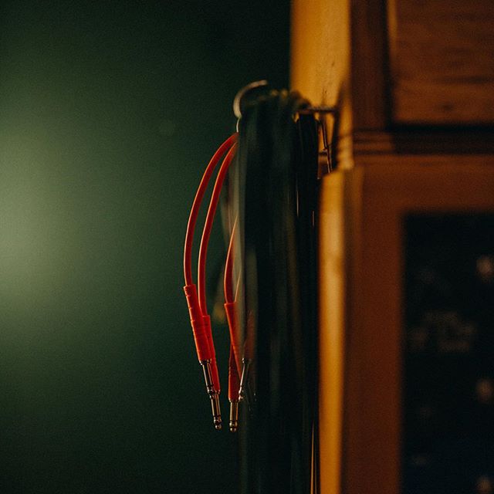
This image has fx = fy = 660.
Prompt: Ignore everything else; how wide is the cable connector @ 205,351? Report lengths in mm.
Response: 9 millimeters.

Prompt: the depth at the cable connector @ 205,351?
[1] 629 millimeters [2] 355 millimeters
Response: 2

